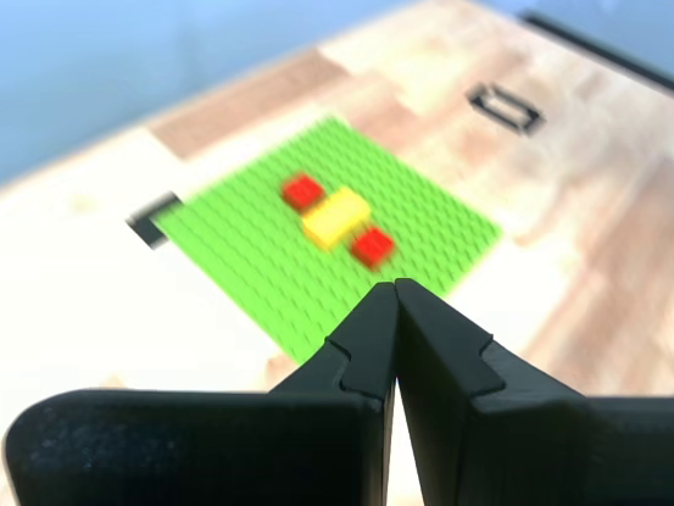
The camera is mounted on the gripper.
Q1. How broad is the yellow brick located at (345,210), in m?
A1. 0.042

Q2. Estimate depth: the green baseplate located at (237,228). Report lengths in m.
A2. 0.468

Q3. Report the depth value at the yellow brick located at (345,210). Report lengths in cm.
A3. 47.3

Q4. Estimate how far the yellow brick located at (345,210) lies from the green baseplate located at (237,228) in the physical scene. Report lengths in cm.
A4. 10.7

